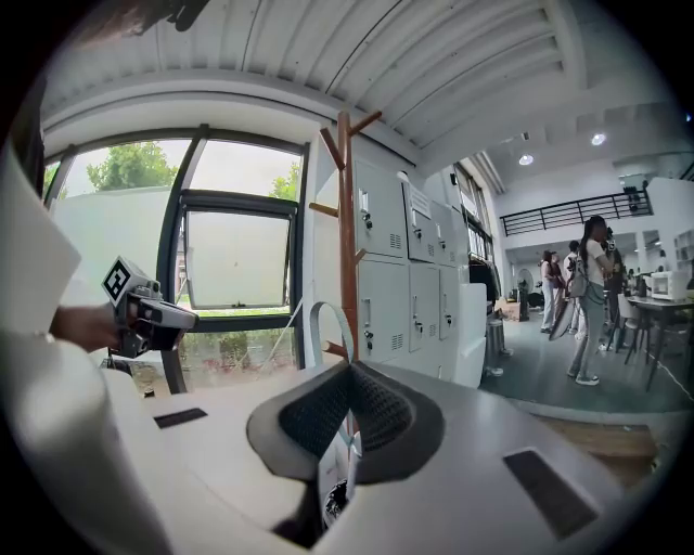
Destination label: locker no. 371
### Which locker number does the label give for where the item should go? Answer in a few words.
Locker no. 371

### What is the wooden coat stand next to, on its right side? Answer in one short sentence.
The wooden coat stand is next to the lockers.

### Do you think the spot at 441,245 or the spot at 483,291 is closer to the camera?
spot at 441,245

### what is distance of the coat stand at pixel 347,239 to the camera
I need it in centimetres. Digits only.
32.4

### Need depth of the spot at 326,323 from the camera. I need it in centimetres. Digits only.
77.4

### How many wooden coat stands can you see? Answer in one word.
One

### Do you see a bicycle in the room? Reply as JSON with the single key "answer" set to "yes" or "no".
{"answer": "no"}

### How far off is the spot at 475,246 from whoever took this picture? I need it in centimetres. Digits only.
377.4

